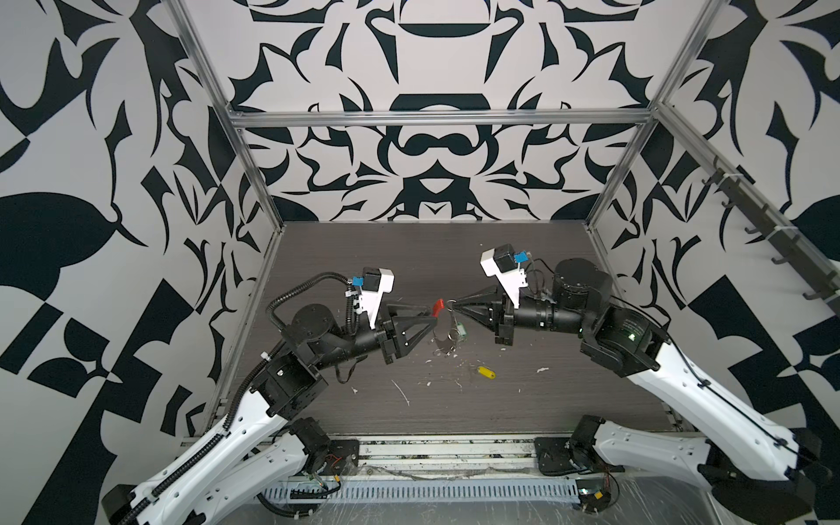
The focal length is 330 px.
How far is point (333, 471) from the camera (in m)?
0.727
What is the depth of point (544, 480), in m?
0.724
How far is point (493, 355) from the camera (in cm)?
91.0
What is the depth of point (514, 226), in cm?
123.8
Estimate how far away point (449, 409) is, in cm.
82.2
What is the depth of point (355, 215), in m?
1.247
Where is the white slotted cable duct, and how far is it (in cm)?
(371, 489), 71.6 cm
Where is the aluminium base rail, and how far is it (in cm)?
(376, 456), 76.4 cm
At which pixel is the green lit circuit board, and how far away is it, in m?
(591, 490), 0.728 m
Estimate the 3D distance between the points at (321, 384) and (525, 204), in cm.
98.9
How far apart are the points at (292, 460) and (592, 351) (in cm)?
54.9
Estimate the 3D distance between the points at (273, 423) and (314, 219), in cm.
90.7
